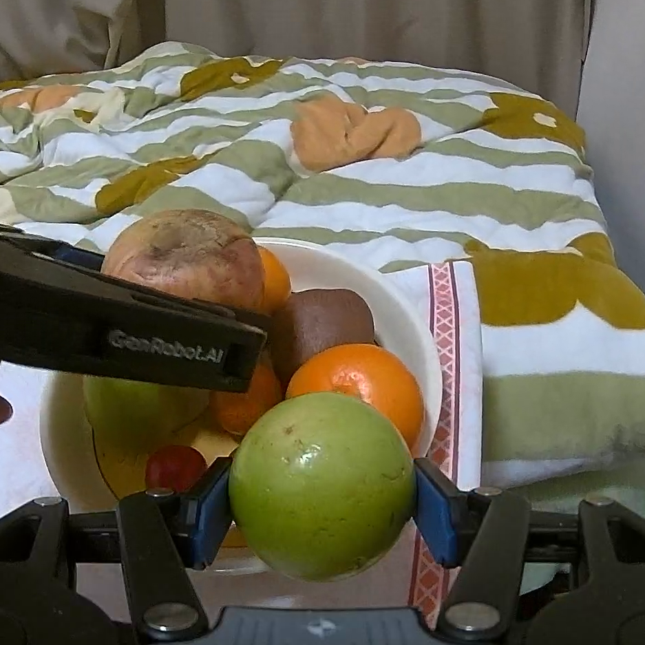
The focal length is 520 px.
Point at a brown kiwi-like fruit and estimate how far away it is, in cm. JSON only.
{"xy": [323, 326], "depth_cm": 24.7}
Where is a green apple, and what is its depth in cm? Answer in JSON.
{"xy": [323, 484], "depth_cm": 10.9}
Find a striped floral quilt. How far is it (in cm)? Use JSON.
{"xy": [312, 151], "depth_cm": 75.2}
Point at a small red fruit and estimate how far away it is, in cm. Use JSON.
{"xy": [174, 466], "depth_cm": 21.6}
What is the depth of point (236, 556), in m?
0.190
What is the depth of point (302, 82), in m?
0.944
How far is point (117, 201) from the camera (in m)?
0.710
